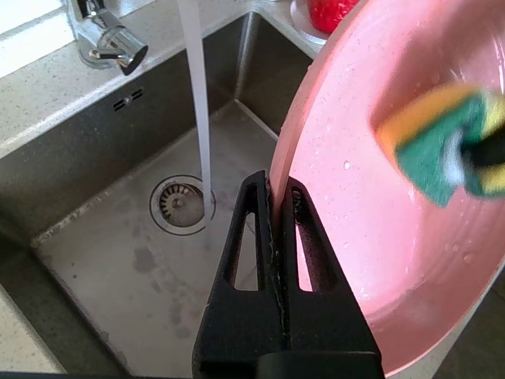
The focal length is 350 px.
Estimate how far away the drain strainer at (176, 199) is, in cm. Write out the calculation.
Real span ≈ 11.2 cm
Edge pixels: (174, 176), (179, 235)
Apparent span = √((179 − 174)² + (235 − 176)²) = 59 px
Depth = focal length × real span / apparent span = 350 × 11.2 / 59 = 66.4 cm
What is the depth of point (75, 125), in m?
0.470
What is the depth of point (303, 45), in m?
0.559
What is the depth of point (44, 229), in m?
0.587
